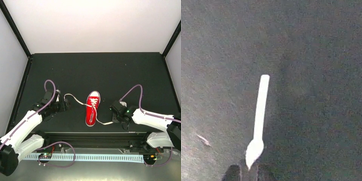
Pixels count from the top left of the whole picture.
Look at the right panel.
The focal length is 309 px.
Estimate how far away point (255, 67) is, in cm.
10.0
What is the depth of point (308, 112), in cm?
10.0
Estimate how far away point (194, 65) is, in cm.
10.3
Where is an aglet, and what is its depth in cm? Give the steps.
Position in the image: (260, 101)
Edge pixels: (251, 166), (269, 75)
Apparent size = √((269 − 251)² + (166 − 75)²) = 93 px
Physical size ≈ 3.1 cm
Depth = focal length × physical size / apparent size = 309 × 3.1 / 93 = 10.3 cm
